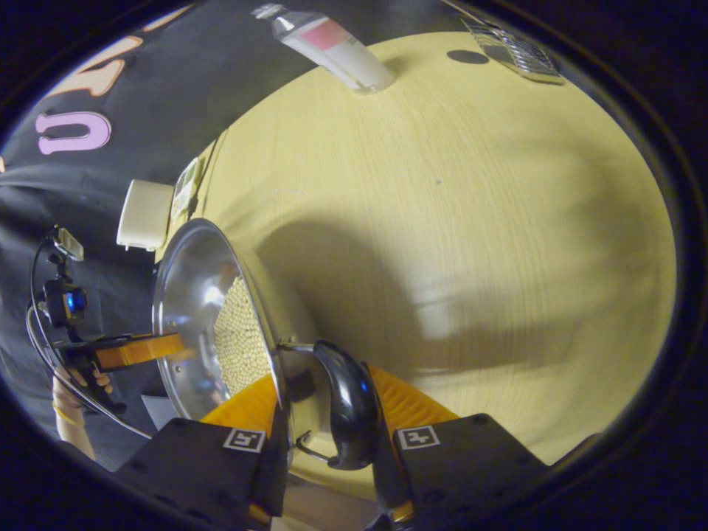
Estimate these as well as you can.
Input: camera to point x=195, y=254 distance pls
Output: ~21.2 centimetres.
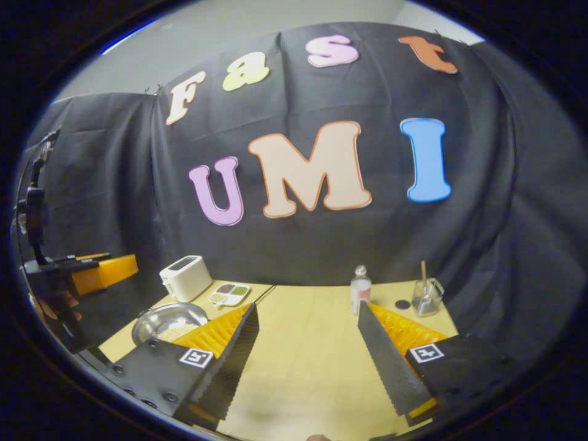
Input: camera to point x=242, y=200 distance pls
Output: ~71.5 centimetres.
